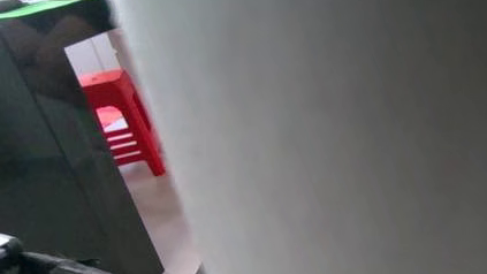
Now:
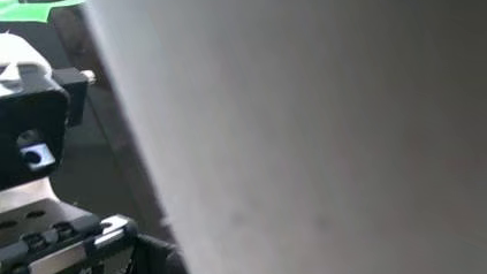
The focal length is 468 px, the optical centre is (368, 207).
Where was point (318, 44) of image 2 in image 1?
out of view
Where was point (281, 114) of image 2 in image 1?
out of view
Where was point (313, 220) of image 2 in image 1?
out of view
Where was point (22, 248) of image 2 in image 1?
out of view
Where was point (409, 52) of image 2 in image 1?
out of view
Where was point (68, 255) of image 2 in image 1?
out of view
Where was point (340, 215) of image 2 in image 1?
out of view
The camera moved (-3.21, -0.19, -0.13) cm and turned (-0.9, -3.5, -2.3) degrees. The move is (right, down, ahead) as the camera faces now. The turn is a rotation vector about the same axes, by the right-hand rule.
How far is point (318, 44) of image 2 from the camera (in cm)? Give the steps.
Match in image 1: out of view, so can't triangulate
Depth by eye ≈ 3.8 cm
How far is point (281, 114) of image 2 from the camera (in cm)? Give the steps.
Match in image 1: out of view, so can't triangulate
Depth by eye ≈ 4.0 cm
